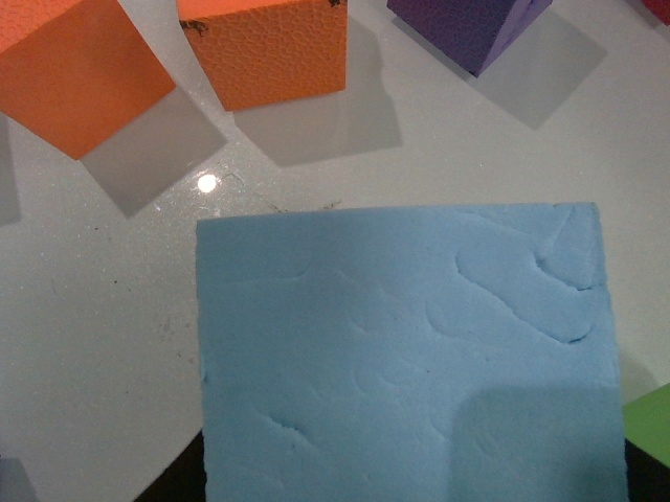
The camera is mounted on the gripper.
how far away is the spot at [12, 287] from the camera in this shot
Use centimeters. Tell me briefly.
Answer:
19.0 cm.
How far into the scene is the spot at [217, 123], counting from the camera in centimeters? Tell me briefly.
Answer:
The spot at [217, 123] sits about 20.2 cm away.
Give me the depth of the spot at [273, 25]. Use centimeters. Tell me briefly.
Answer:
Maybe 14.8 cm.
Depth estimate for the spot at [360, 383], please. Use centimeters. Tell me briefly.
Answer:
I'd say 5.9 cm.
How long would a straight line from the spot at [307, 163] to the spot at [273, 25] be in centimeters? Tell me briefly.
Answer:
I get 6.3 cm.
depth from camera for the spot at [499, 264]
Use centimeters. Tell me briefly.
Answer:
Estimated at 6.1 cm.
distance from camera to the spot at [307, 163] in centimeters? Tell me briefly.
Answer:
Approximately 19.7 cm.
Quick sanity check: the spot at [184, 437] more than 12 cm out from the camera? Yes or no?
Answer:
yes
